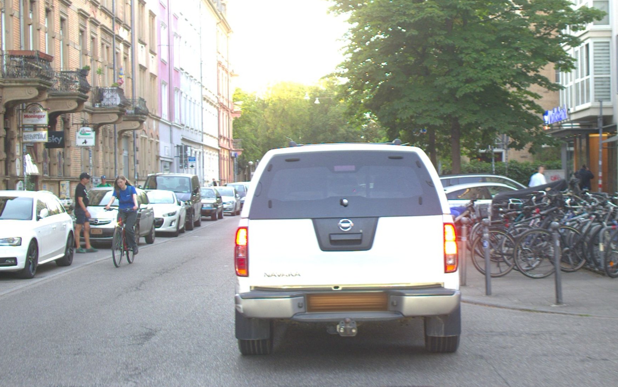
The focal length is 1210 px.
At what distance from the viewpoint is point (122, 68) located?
177 feet

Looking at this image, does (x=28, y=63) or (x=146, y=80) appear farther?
(x=146, y=80)

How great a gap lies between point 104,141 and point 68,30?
4.66 meters

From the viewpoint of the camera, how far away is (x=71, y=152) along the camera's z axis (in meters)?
43.1

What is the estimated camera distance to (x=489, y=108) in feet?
111

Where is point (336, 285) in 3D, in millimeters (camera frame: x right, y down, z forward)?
(208, 686, 9074)

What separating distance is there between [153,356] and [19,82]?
2631cm

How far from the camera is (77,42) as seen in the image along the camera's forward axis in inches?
1760

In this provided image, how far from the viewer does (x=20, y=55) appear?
3684 cm

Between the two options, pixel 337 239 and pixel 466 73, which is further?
pixel 466 73

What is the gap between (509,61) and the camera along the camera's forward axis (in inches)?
1330

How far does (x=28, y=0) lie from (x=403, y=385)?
3097 centimetres

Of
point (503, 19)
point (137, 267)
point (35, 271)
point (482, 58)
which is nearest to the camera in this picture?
point (35, 271)

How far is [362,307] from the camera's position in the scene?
357 inches

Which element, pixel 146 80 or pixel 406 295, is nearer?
pixel 406 295

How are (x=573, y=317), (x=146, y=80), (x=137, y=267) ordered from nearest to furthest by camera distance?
(x=573, y=317) → (x=137, y=267) → (x=146, y=80)

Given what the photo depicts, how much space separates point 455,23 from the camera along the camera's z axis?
118 feet

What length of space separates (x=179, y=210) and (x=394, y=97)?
733cm

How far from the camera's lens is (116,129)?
51.7m

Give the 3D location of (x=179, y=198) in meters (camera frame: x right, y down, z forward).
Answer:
(-3.92, 0.14, 36.78)

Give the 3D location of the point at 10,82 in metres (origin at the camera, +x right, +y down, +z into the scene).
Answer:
(-8.59, -3.17, 34.93)

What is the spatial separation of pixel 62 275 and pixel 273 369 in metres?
11.6

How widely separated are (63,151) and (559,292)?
96.4 feet
